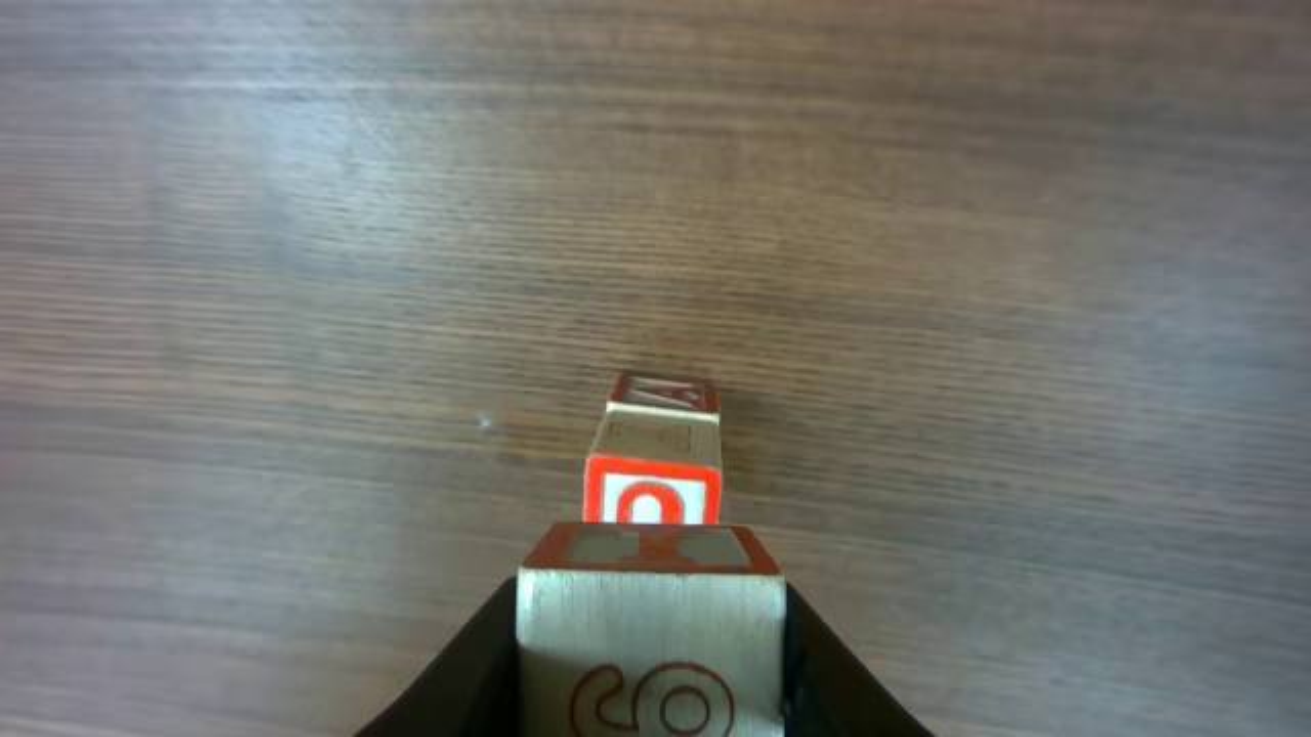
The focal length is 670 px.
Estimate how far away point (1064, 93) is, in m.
0.176
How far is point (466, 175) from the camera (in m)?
0.192
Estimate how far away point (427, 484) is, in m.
0.218
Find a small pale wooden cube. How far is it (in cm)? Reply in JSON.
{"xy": [652, 600], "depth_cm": 7.8}
